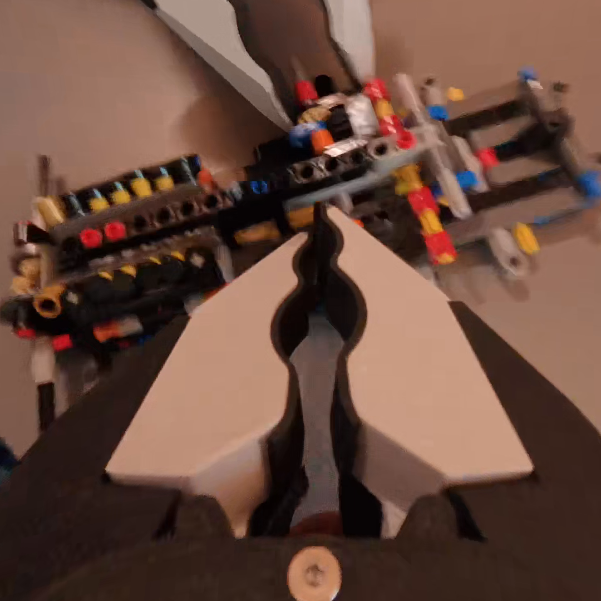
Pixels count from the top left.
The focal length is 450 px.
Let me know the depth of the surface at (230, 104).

About 19.2 centimeters

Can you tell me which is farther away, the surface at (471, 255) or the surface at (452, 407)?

The surface at (471, 255)

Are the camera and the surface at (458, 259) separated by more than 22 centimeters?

No

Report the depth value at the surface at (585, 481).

About 6.3 centimeters

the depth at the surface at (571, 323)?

About 14.8 centimeters

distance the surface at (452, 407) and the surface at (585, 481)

About 2.0 centimeters

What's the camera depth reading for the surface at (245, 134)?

About 18.7 centimeters

